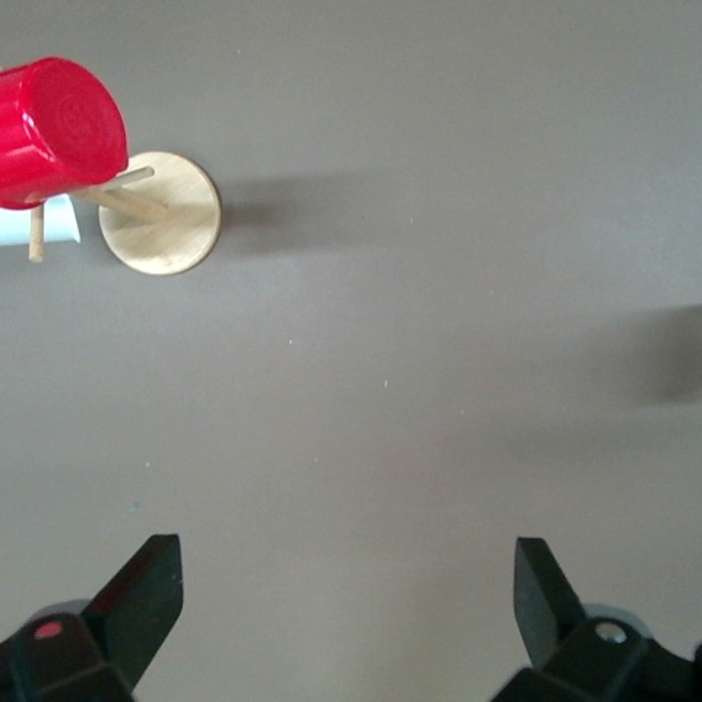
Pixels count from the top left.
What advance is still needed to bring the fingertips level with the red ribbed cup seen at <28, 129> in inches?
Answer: 5
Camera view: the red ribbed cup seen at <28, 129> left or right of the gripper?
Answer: left
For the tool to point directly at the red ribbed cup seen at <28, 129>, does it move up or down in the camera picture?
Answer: up
